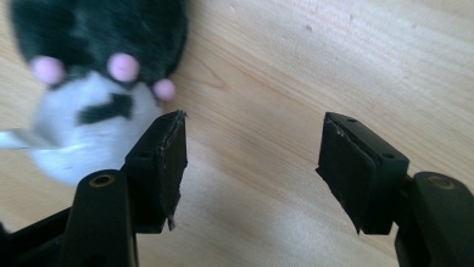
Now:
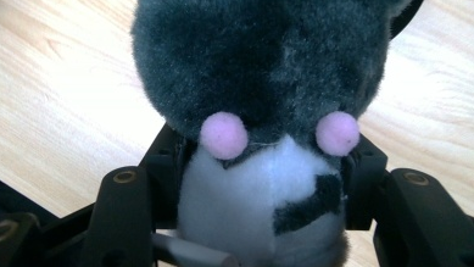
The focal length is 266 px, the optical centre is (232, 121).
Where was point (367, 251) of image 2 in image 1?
hidden
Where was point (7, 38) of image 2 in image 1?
out of view
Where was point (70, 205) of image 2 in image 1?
out of view
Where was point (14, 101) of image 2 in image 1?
out of view
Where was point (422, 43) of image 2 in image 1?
out of view
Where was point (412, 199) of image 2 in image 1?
on the gripper
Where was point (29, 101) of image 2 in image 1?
out of view
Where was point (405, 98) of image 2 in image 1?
out of view
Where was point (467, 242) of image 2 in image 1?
on the gripper
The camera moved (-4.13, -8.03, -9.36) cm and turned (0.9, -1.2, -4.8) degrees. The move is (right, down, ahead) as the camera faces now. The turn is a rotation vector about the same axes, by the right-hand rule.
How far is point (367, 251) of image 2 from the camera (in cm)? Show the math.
Match in image 1: hidden, so can't triangulate
Estimated depth ≈ 23.6 cm
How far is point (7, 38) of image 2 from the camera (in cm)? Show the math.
Match in image 1: out of view, so can't triangulate
Estimated depth ≈ 24.0 cm
